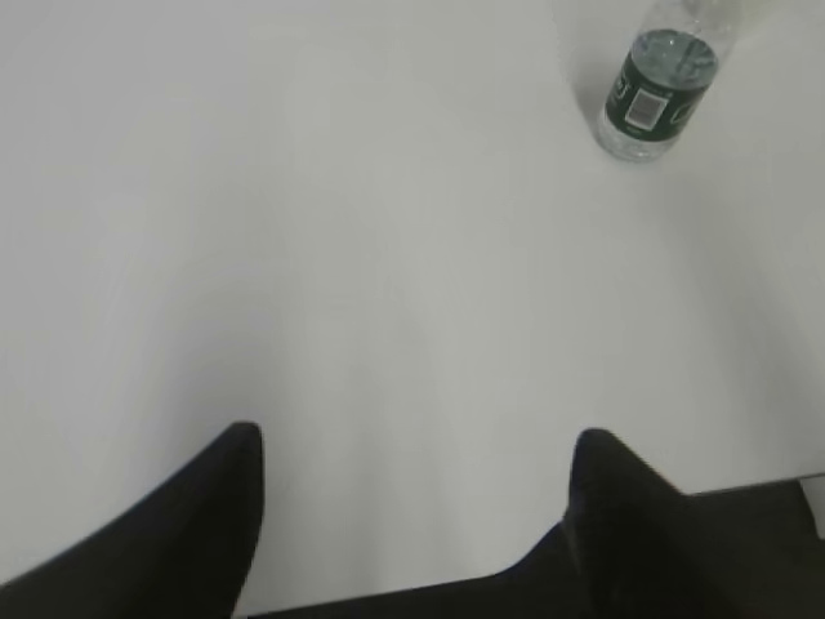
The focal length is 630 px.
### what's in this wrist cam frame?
A mostly bare white tabletop with a clear, green-labelled bottle near the top right and two dark gripper fingers at the bottom.

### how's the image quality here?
Soft and a bit blurry

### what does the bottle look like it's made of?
It looks like clear plastic.

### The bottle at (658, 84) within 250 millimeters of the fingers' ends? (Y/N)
N

